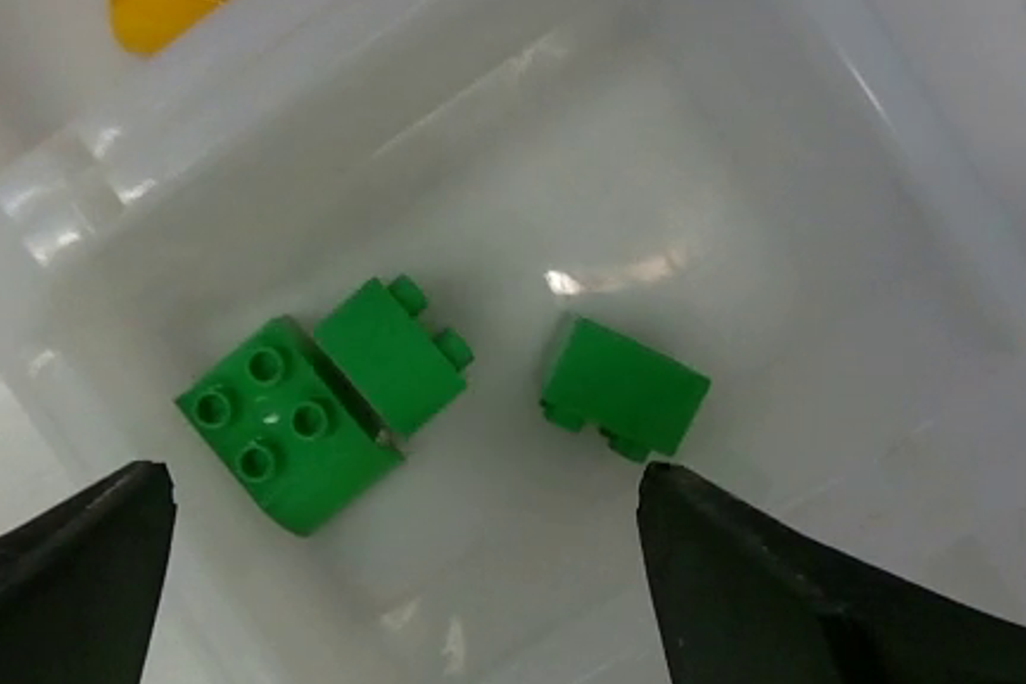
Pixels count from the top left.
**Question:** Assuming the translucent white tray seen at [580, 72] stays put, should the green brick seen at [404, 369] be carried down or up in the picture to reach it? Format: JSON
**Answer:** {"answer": "up"}

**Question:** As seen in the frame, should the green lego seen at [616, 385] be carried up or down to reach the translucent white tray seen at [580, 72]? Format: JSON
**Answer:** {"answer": "up"}

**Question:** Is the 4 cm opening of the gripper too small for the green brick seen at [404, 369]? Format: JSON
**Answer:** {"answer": false}

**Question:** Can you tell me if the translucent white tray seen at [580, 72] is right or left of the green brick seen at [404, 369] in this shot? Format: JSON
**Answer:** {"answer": "right"}

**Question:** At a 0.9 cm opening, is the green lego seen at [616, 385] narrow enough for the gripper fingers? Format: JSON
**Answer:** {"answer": false}

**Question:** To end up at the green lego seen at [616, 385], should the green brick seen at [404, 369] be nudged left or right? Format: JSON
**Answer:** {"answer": "right"}

